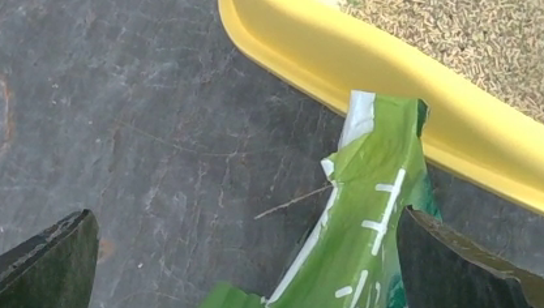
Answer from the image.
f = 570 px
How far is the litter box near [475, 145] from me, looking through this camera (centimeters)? 33.0 centimeters.
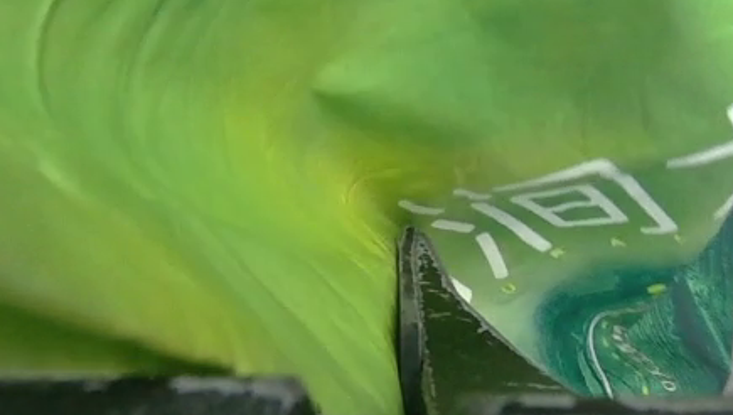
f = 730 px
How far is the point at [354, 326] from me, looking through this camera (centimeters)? 9.7 centimeters.
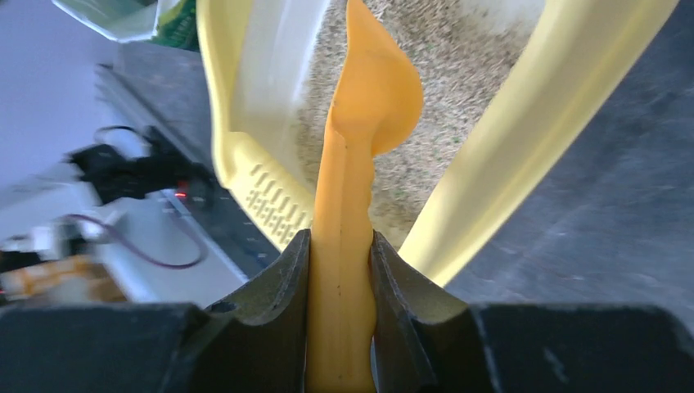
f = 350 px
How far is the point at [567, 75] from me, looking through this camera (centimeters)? 15.7 centimeters.
